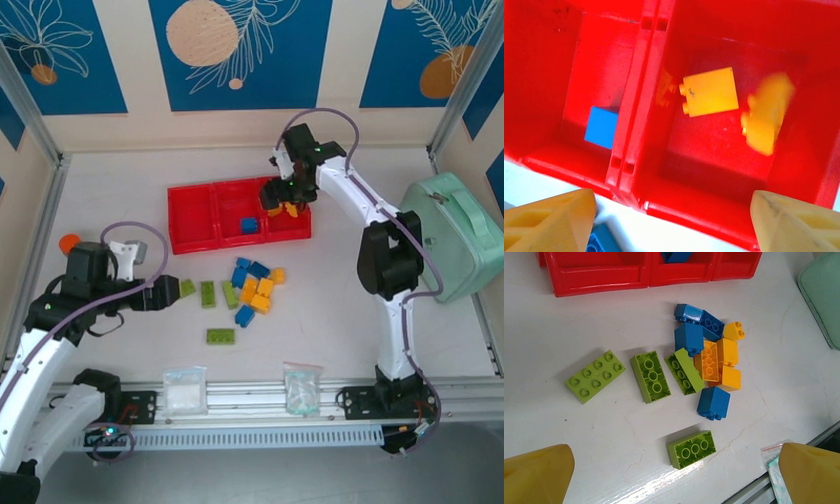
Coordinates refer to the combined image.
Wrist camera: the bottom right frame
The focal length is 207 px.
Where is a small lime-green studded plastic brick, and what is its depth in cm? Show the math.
Position in the image: (692, 449)
Opposite edges: (670, 458), (713, 441)
Span in pixels = sqrt((713 - 670)**2 + (458 - 441)**2) = 46 px
Actual span ~ 6.6 cm
Depth = focal length * actual span / span in pixels = 207 * 6.6 / 46 = 29.7 cm
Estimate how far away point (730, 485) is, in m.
0.319
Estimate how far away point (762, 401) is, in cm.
39.1
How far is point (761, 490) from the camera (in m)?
0.349
